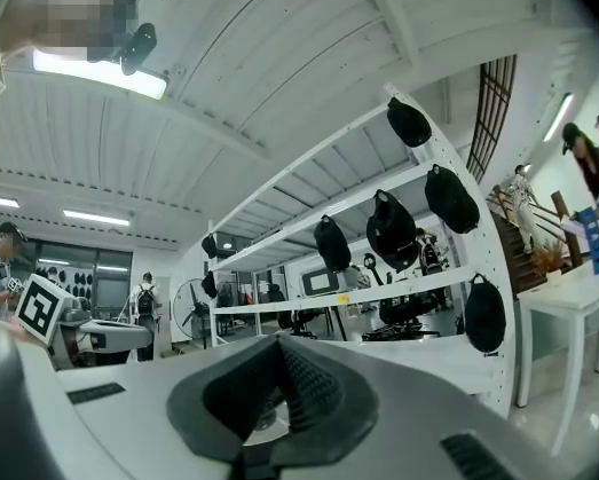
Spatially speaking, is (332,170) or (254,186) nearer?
(332,170)

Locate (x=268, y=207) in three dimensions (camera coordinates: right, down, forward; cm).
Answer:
(-27.7, -29.4, 154.5)

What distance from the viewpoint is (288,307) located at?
3.040ft

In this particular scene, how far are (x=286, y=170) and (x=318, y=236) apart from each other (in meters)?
0.602

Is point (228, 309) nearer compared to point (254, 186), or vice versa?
point (228, 309)

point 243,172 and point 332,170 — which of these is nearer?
point 332,170

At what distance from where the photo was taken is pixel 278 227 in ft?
6.498

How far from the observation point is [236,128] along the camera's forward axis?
174.5cm

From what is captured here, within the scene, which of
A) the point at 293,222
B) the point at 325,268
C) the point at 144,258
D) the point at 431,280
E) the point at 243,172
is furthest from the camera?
the point at 144,258

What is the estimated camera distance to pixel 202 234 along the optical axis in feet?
12.958

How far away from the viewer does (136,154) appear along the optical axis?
1.539m

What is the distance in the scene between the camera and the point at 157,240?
12.293ft

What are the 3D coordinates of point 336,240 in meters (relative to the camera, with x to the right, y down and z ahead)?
(0.158, -0.001, 0.744)

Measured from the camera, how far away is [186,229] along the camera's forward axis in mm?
3629

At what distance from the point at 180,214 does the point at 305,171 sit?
2920mm

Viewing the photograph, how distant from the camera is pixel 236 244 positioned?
5.657 meters

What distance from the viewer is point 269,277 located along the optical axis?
615.9cm

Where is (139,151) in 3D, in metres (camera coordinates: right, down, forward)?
(-1.957, -1.161, 1.527)

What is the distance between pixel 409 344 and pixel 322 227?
0.960 meters

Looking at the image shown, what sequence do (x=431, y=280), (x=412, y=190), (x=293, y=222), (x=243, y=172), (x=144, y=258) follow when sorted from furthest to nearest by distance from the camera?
(x=144, y=258) > (x=243, y=172) > (x=293, y=222) > (x=412, y=190) > (x=431, y=280)

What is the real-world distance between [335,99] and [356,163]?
42.12 inches

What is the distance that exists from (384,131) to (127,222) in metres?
3.719

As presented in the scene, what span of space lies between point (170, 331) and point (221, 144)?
392.7cm
